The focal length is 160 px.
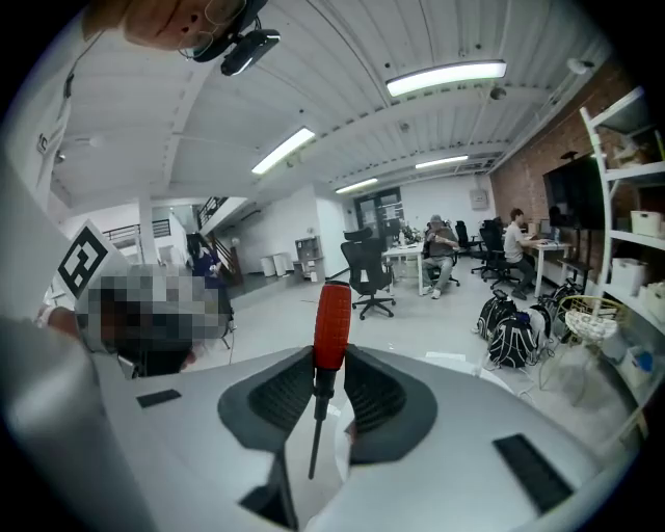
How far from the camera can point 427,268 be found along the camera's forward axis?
2423 mm

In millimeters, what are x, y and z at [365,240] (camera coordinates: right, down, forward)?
(367, -316, 1702)

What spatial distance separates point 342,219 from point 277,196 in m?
2.017

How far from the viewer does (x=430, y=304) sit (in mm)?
1901

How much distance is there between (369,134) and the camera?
6.962 ft

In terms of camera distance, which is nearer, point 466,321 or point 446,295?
point 466,321

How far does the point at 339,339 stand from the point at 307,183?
436.4cm

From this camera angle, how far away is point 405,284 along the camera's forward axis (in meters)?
2.834

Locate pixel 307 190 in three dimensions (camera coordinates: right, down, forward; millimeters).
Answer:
(-651, -2040, 3805)

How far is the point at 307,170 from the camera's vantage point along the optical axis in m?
3.145

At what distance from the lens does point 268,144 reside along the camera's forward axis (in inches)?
77.16

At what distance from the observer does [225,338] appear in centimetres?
196.6

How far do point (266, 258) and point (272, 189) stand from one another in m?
2.031

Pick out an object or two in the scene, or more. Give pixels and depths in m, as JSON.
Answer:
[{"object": "screwdriver", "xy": [330, 323], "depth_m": 0.099}]

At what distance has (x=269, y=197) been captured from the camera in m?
4.111

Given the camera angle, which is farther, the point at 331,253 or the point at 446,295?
the point at 331,253

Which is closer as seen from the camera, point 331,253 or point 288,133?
point 288,133

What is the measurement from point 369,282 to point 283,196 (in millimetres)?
3754
